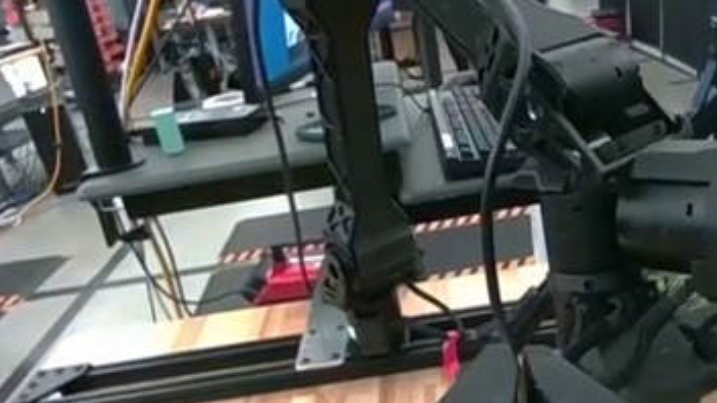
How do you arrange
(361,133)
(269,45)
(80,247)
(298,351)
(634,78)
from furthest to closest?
(80,247) → (269,45) → (298,351) → (361,133) → (634,78)

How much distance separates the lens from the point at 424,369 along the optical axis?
2.139ft

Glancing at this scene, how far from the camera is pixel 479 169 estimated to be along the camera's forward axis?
92.2cm

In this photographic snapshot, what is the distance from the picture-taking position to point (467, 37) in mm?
391

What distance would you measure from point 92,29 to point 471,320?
62.1 centimetres

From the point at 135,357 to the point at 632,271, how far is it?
1.961ft

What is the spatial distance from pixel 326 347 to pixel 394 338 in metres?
0.073

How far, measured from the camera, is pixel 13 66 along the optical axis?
418.9 centimetres

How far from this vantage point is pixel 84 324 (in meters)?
2.749

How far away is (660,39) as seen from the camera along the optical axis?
4151 millimetres

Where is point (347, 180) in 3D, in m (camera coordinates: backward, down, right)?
(-0.586, -0.018, -0.007)

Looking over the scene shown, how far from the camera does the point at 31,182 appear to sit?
434.1 cm

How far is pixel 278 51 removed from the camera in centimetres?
83.6

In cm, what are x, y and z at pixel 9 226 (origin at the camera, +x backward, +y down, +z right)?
(-397.8, 15.6, -191.6)

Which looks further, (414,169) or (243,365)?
(414,169)

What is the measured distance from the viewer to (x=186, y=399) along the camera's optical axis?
2.231 ft

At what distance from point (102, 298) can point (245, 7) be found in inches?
96.96

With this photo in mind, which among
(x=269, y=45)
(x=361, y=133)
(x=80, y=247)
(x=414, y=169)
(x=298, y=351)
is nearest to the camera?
(x=361, y=133)

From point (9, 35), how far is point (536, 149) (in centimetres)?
495.6

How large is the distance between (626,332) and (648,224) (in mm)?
67

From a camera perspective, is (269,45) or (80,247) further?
(80,247)

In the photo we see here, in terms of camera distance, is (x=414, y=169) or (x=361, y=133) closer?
(x=361, y=133)

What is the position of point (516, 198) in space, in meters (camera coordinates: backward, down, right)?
(-0.898, -0.004, 0.220)
